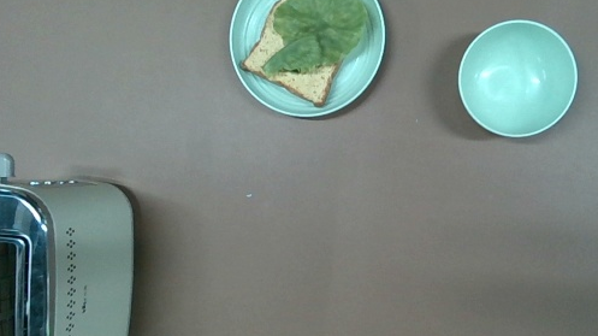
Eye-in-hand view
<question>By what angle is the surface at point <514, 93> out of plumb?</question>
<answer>85°</answer>
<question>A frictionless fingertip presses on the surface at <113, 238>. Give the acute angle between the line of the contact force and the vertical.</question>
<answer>90°</answer>
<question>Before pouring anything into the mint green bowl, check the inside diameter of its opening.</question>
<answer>4.9 inches</answer>
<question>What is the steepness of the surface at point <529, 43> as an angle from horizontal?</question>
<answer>45°</answer>
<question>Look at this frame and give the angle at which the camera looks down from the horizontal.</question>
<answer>80°</answer>
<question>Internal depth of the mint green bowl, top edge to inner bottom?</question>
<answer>1.5 inches</answer>
